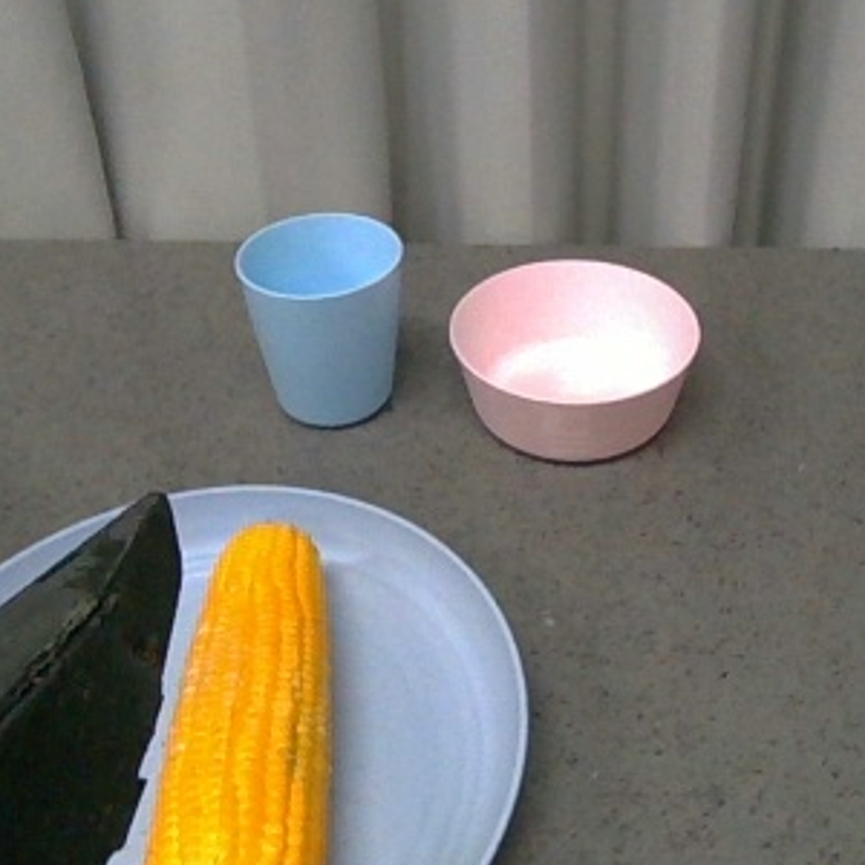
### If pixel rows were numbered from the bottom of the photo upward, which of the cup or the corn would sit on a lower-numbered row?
the corn

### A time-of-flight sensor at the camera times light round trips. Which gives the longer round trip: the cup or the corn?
the cup

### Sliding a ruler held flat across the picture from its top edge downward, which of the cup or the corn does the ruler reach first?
the cup

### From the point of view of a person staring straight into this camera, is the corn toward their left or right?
right

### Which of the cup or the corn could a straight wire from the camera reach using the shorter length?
the corn

